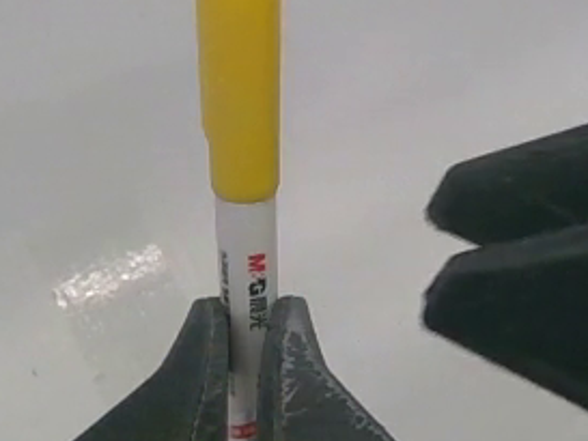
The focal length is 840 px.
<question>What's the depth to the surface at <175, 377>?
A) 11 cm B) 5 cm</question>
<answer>A</answer>
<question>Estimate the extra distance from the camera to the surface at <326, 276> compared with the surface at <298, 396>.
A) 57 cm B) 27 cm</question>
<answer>B</answer>
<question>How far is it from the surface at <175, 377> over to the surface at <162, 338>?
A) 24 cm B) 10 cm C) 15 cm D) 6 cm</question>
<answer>A</answer>
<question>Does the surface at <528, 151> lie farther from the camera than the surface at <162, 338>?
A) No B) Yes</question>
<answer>A</answer>
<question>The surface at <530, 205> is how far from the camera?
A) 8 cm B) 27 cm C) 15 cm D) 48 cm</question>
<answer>C</answer>
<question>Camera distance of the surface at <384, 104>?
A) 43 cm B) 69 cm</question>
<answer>A</answer>
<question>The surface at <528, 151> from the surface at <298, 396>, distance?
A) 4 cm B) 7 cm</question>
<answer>B</answer>
